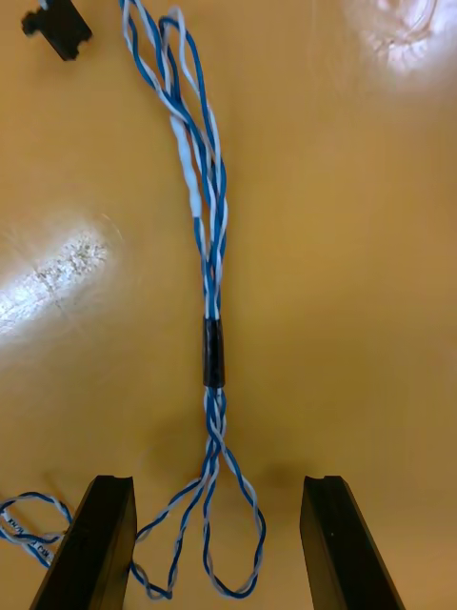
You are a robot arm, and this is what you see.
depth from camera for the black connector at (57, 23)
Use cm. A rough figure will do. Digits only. 8
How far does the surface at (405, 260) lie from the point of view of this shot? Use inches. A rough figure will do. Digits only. 4
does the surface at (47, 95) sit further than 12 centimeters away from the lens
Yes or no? No
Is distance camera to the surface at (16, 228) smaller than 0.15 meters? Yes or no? Yes
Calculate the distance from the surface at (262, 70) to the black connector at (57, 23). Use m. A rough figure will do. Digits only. 0.04
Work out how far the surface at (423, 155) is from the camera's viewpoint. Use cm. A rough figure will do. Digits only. 9
